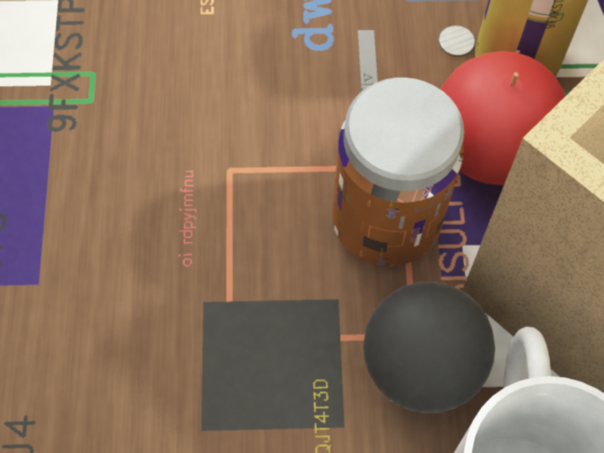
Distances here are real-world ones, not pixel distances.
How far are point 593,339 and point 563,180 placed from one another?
0.363ft

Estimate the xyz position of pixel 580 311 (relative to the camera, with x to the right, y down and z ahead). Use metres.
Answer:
(0.132, 0.040, 0.500)

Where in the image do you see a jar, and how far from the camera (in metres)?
[395,170], 0.502 metres

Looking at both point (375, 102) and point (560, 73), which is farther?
point (560, 73)

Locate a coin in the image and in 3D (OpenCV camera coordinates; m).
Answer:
(457, 41), at (0.097, -0.115, 0.659)

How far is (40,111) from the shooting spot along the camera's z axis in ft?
2.08

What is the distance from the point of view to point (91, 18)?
66.5cm

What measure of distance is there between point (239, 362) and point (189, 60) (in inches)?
7.79

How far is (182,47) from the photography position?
0.66 metres

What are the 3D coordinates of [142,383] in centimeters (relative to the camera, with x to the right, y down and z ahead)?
(-8.5, 8.4, 56.4)

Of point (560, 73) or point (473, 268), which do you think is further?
point (560, 73)

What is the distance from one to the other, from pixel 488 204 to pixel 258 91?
154mm

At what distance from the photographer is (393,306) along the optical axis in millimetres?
523

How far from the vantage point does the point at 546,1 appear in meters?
0.56

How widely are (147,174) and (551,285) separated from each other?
0.804 feet

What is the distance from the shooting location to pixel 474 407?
0.56 metres

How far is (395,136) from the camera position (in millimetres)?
510

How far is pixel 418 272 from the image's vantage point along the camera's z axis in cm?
59.4

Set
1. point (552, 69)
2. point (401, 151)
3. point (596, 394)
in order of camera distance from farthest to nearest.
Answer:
point (552, 69) > point (401, 151) > point (596, 394)
